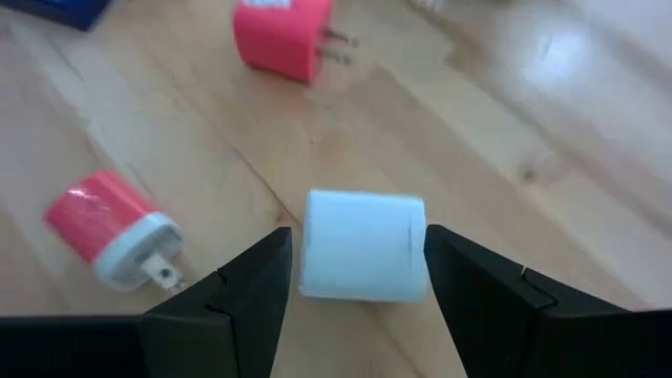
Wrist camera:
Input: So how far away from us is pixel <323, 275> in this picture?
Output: 11.7 cm
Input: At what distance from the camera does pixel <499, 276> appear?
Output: 6.9 cm
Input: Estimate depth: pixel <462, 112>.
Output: 17.5 cm
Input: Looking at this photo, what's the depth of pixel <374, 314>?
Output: 13.9 cm
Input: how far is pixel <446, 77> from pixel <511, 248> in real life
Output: 9.4 cm
